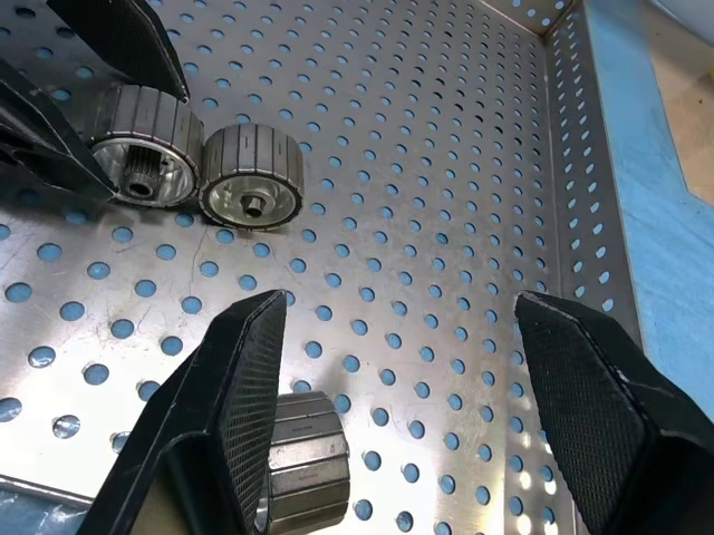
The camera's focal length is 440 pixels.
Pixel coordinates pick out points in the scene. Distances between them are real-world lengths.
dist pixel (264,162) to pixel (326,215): 51 millimetres
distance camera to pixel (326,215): 188 millimetres
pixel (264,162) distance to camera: 141 millimetres
